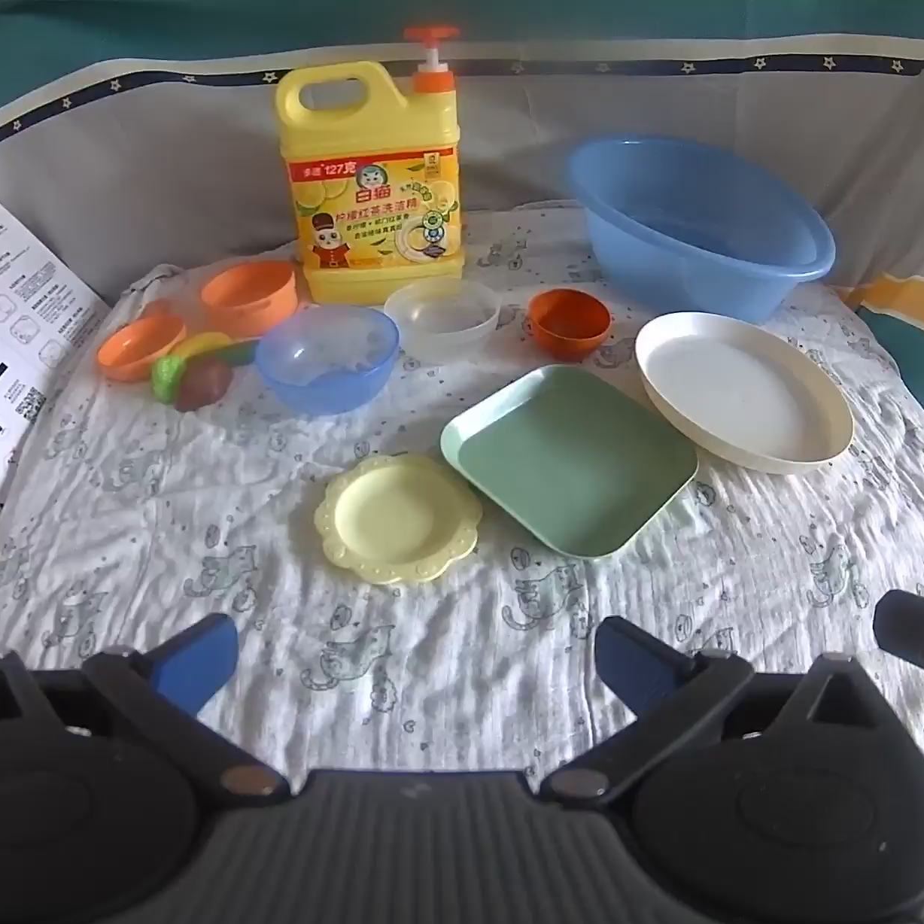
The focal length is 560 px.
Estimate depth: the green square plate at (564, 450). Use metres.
0.362 metres
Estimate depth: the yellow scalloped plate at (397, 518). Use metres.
0.336 metres
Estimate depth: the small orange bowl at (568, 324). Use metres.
0.438 metres
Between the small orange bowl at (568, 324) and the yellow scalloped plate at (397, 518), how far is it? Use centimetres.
22.8 centimetres
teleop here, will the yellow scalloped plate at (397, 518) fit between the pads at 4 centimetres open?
nope
